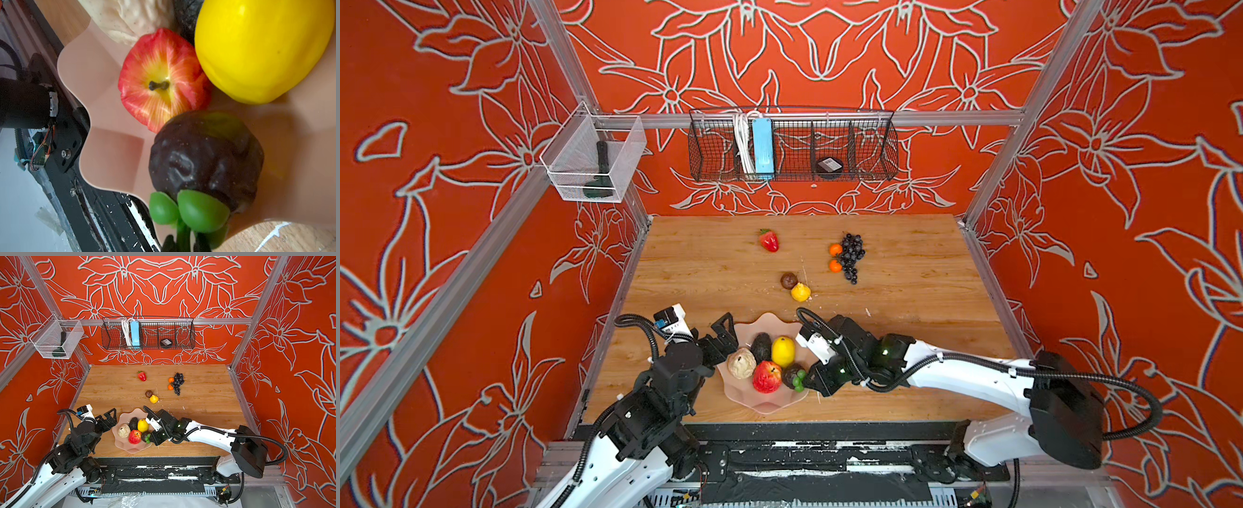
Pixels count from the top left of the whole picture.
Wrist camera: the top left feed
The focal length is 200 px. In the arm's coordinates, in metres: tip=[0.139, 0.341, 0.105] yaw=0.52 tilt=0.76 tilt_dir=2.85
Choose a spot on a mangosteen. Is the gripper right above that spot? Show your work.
Mangosteen: at (205, 158)
Where the gripper would land: (182, 244)
Error right in the image ≈ 0.013 m
Error up in the image ≈ 0.039 m
Image right, in the arm's axes = (cos(yaw), sin(yaw)) = (cos(0.52), sin(0.52)) = (0.868, 0.497)
Image up, in the arm's axes = (-sin(yaw), cos(yaw)) = (-0.497, 0.868)
Move = error right × image right + error up × image up = 0.013 × (0.868, 0.497) + 0.039 × (-0.497, 0.868) = (-0.008, 0.040) m
Goal = tip + move = (0.139, 0.341) + (-0.008, 0.040) = (0.131, 0.381) m
Length of the move = √((-0.008)² + 0.040²) = 0.041 m
Lined up (within 0.02 m)? 0.041 ≥ 0.02, so no
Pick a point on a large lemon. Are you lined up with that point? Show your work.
Large lemon: at (264, 27)
Where the gripper would land: (182, 244)
Error right in the image ≈ 0.038 m
Error up in the image ≈ 0.089 m
Image right, in the arm's axes = (cos(yaw), sin(yaw)) = (cos(0.52), sin(0.52)) = (0.868, 0.497)
Image up, in the arm's axes = (-sin(yaw), cos(yaw)) = (-0.497, 0.868)
Move = error right × image right + error up × image up = 0.038 × (0.868, 0.497) + 0.089 × (-0.497, 0.868) = (-0.011, 0.096) m
Goal = tip + move = (0.139, 0.341) + (-0.011, 0.096) = (0.128, 0.437) m
Length of the move = √((-0.011)² + 0.096²) = 0.097 m
Lined up (within 0.02 m)? 0.097 ≥ 0.02, so no
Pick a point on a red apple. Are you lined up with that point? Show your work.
Red apple: at (164, 80)
Where the gripper would land: (182, 244)
Error right in the image ≈ -0.024 m
Error up in the image ≈ 0.082 m
Image right, in the arm's axes = (cos(yaw), sin(yaw)) = (cos(0.52), sin(0.52)) = (0.868, 0.497)
Image up, in the arm's axes = (-sin(yaw), cos(yaw)) = (-0.497, 0.868)
Move = error right × image right + error up × image up = -0.024 × (0.868, 0.497) + 0.082 × (-0.497, 0.868) = (-0.062, 0.059) m
Goal = tip + move = (0.139, 0.341) + (-0.062, 0.059) = (0.077, 0.400) m
Length of the move = √((-0.062)² + 0.059²) = 0.086 m
Lined up (within 0.02 m)? 0.086 ≥ 0.02, so no
